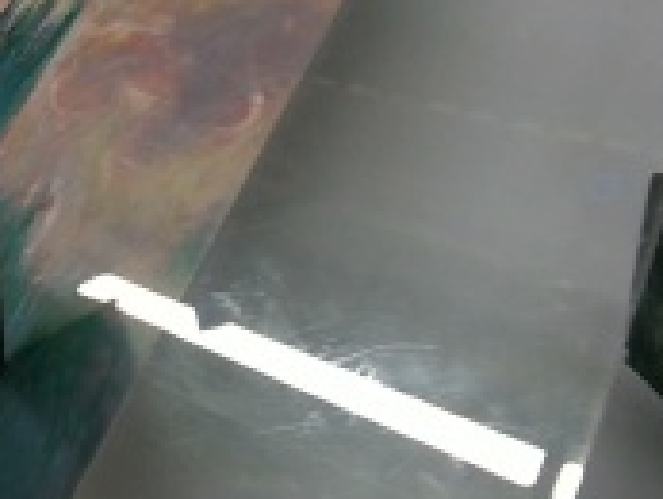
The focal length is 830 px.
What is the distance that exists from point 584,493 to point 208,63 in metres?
0.078

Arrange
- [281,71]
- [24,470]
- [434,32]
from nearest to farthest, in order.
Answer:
[24,470] < [281,71] < [434,32]

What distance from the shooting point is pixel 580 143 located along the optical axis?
0.128 m

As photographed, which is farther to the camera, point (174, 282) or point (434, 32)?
point (434, 32)

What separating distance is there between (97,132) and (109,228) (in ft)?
0.052

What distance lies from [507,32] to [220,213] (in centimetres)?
6.7

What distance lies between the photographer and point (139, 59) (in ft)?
0.380

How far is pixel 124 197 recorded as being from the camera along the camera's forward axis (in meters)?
0.105

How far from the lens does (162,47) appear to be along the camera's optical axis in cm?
11.6

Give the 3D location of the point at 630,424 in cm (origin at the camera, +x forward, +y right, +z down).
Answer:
(12.2, 4.1, 2.4)

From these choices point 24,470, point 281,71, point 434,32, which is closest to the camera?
point 24,470

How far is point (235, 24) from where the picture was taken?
115 mm

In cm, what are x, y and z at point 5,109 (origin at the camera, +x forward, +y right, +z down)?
(11.8, -4.8, -2.1)

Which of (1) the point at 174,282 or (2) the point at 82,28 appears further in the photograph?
(2) the point at 82,28

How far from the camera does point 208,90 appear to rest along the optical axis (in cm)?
11.0

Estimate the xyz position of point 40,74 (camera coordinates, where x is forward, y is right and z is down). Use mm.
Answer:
(119, -44, -26)

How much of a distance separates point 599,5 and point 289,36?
0.059 meters

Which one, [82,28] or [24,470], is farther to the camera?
[82,28]

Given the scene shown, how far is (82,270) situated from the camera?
102 millimetres

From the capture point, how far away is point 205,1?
0.388ft

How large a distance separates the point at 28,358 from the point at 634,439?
82 millimetres

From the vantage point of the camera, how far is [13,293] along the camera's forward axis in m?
0.103
